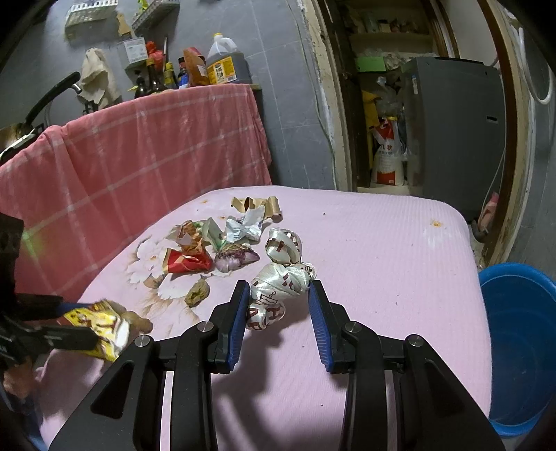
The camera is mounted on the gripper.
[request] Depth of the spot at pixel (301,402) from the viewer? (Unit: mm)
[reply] 84 millimetres
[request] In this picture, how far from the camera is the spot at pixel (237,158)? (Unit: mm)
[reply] 554 millimetres
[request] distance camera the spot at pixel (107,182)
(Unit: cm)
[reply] 27.3 centimetres
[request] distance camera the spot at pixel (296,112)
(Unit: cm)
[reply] 62.1 centimetres
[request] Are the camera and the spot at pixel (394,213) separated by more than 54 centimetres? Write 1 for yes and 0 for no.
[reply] 0
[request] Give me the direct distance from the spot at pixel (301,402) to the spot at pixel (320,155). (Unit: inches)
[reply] 27.5 inches
